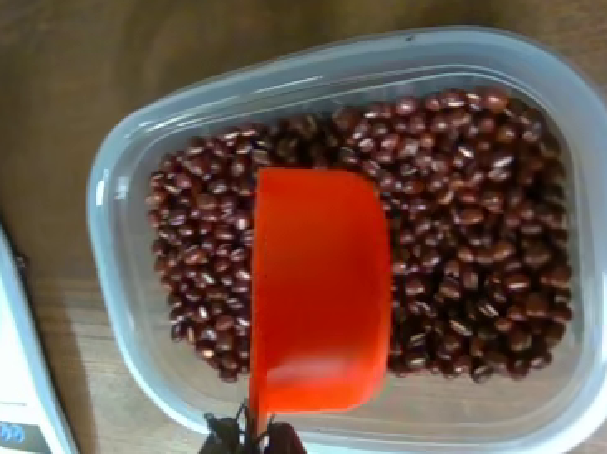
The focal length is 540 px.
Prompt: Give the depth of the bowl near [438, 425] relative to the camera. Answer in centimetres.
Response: 15.8 cm

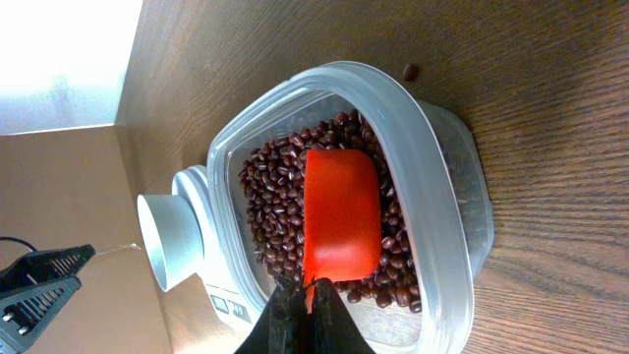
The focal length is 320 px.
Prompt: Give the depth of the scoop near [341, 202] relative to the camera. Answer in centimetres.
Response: 12.2 cm

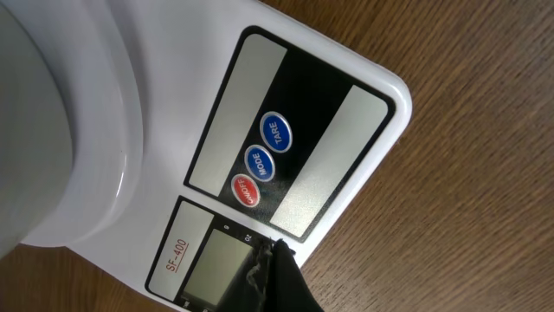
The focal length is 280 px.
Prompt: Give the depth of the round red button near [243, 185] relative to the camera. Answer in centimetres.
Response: 11.3 cm

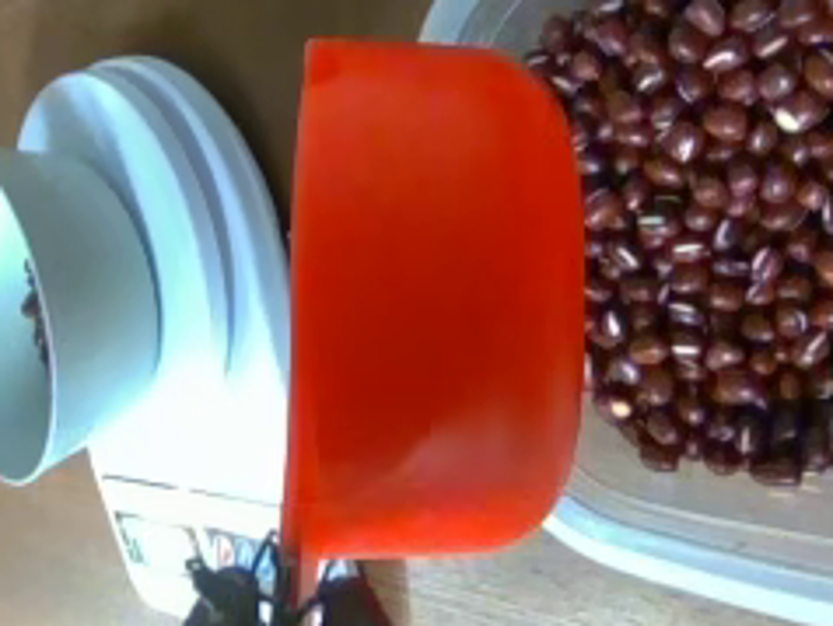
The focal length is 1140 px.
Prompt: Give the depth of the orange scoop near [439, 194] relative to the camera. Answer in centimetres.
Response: 10.5 cm

